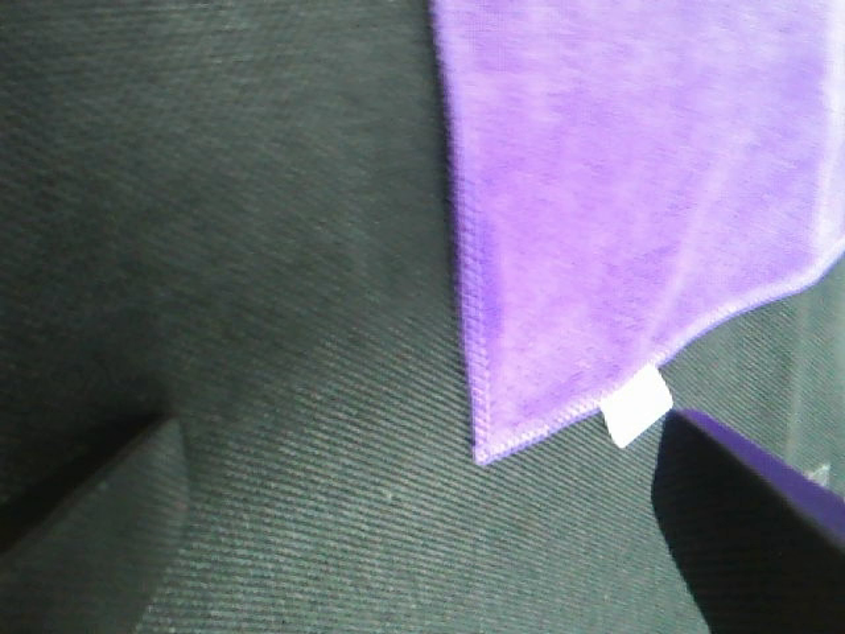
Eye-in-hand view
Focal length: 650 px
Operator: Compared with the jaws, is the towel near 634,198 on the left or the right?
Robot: That's right.
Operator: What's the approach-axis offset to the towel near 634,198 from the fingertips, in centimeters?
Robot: About 7.9 centimeters along the axis.
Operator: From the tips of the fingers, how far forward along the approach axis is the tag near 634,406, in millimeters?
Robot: Something like 72 millimeters.
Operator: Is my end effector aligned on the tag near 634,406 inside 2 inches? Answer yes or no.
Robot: no
